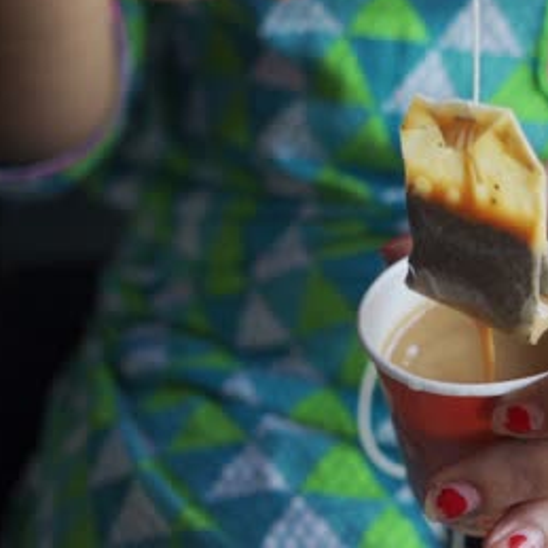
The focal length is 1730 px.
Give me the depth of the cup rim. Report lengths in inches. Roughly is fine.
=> 17
